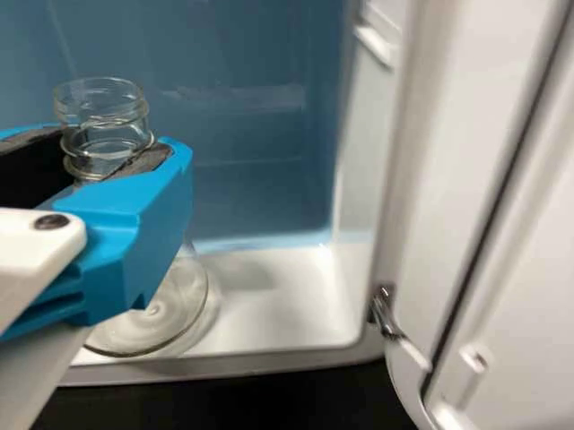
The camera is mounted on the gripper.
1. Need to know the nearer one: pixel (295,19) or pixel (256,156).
Pixel (295,19), I think.
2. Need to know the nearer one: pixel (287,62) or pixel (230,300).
Pixel (230,300), I think.
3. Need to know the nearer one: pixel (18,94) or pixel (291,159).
Pixel (18,94), I think.
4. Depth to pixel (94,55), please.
About 12.1 inches from the camera.
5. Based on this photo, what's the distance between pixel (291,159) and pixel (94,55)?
Estimated: 7.1 inches.
